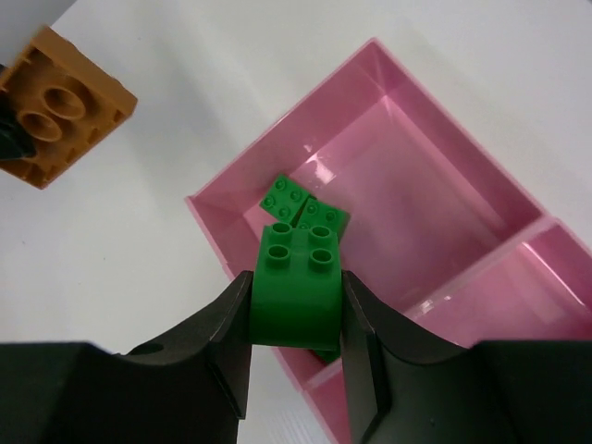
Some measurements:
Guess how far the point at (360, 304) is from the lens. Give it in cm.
10.4 cm.
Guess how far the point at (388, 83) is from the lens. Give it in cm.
26.2 cm.
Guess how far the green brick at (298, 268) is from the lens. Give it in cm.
13.5 cm.
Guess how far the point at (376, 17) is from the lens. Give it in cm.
30.8 cm.
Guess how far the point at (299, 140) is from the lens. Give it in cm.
27.2 cm.
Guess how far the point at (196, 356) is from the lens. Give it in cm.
6.6 cm.
